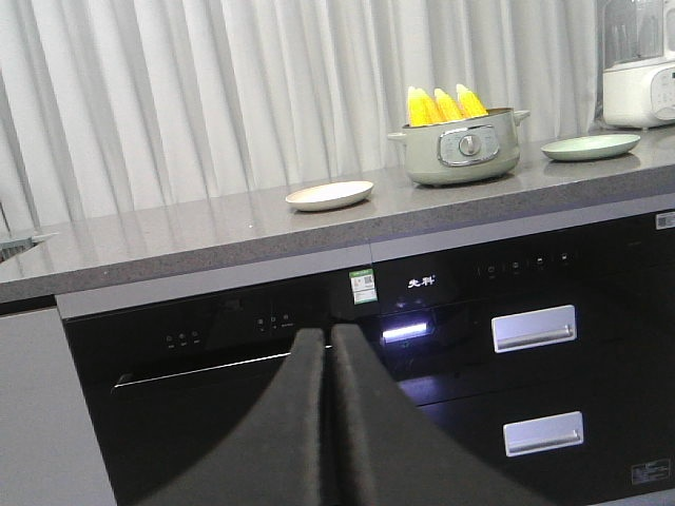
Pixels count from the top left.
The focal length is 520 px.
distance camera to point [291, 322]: 101 centimeters.
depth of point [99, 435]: 103 centimeters.
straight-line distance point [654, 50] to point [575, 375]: 95 centimeters.
